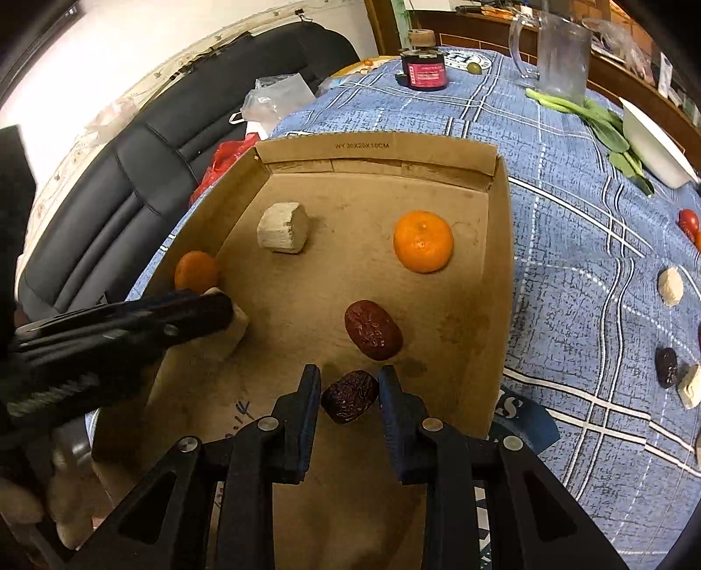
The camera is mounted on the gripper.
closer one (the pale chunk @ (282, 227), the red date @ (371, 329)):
the red date
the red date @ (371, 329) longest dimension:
32 mm
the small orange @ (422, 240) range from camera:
129 mm
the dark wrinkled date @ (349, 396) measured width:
19 mm
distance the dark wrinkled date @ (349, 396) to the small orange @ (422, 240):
82 mm
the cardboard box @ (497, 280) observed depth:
113 mm
